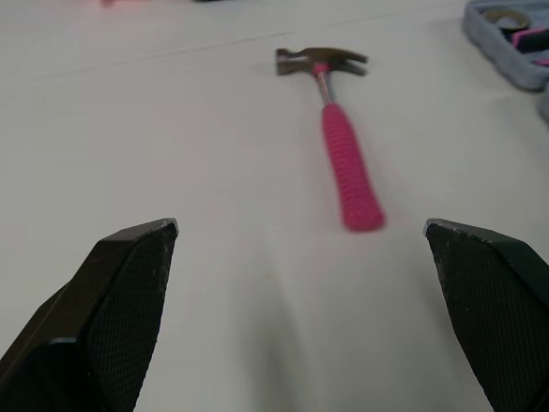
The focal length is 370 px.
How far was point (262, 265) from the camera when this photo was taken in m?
0.19

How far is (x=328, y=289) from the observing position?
0.592 ft

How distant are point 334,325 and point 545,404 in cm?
11.2

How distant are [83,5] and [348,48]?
0.30 metres

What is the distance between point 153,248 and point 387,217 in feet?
0.49

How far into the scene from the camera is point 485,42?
303mm

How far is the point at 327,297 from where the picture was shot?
178 mm

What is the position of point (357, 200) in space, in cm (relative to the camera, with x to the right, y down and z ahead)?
(4.4, -0.3, 20.0)

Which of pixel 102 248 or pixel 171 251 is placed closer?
pixel 102 248

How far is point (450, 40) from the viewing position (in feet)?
1.05

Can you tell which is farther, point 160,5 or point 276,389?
point 160,5

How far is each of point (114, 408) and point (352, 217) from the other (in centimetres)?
15.5

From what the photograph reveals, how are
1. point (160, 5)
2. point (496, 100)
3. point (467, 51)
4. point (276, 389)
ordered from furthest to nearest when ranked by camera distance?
1. point (160, 5)
2. point (467, 51)
3. point (496, 100)
4. point (276, 389)

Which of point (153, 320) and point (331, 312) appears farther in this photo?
point (331, 312)

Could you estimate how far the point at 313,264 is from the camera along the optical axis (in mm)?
189

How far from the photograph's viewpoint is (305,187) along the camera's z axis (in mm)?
219

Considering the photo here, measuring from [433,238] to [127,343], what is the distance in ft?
0.26

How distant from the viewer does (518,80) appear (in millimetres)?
272

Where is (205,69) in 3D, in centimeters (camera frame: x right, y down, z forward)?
(-5.7, -11.3, 30.7)

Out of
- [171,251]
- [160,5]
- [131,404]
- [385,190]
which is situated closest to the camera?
[131,404]

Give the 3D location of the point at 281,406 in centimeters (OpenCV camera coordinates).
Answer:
(0.3, 8.1, 14.9)

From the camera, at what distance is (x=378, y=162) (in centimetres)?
23.0
